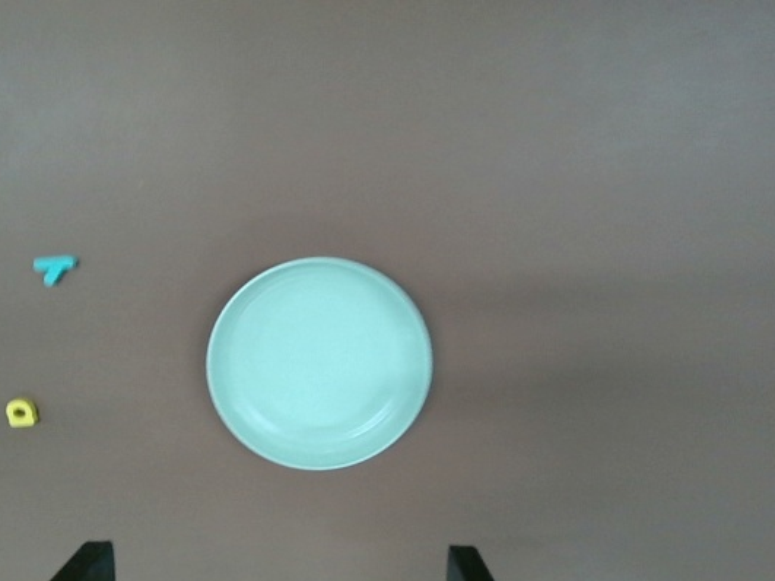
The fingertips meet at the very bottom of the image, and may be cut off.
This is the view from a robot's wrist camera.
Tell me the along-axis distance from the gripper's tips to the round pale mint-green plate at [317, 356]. 0.359 meters
